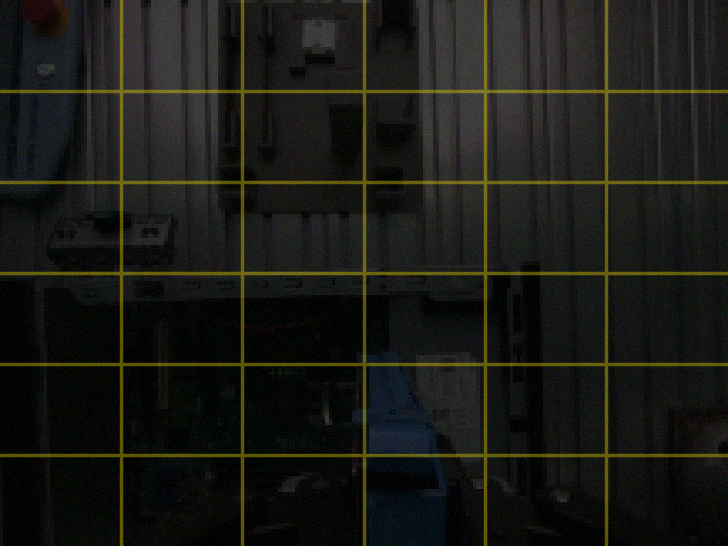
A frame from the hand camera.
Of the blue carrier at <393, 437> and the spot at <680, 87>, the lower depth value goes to the blue carrier at <393, 437>.
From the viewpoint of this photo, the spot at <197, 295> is 29.4 cm away.
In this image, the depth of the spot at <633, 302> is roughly 48.1 cm.
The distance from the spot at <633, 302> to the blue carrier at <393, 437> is 45.7 cm.
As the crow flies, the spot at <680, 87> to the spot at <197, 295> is 53.9 cm.
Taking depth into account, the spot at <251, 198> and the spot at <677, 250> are 45.5 cm apart.
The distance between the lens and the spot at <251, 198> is 44.5 cm.
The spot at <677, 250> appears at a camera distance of 48.2 cm.
